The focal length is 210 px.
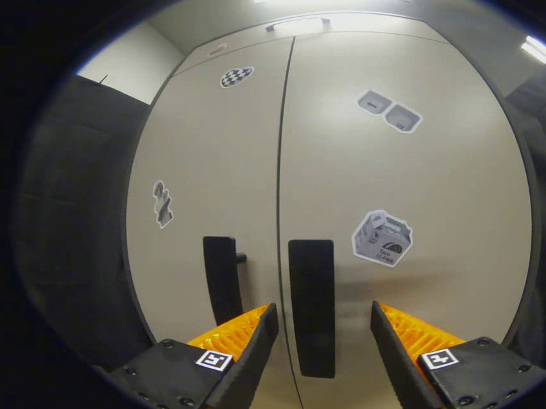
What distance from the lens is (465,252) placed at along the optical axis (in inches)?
4.14

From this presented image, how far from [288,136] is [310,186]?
57 mm

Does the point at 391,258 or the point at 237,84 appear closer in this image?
the point at 391,258

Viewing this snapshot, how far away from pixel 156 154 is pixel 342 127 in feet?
0.779

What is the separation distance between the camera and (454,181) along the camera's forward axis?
0.384 ft

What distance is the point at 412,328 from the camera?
0.076 meters

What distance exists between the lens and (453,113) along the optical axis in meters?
0.121

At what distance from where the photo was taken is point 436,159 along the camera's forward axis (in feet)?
0.411

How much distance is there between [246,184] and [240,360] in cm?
15.1

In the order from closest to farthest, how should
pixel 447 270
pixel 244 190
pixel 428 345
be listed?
pixel 428 345 → pixel 447 270 → pixel 244 190

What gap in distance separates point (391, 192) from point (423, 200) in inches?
1.08

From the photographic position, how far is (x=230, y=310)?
0.140 metres

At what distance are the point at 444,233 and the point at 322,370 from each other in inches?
6.39

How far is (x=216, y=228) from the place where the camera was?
18.9cm

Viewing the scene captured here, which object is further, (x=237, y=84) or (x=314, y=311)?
(x=237, y=84)

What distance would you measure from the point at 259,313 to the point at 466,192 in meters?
0.194

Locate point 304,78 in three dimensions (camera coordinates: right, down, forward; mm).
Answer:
(23, -154, 183)

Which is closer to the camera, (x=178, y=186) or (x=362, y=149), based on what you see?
(x=362, y=149)

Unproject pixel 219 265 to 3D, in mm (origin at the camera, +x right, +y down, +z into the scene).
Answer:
(-42, 49, 145)

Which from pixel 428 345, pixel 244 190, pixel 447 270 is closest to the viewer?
pixel 428 345

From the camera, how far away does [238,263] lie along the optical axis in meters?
0.168

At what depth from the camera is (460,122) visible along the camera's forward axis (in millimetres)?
118

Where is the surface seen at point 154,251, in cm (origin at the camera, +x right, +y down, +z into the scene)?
(-15.2, 6.0, 22.2)
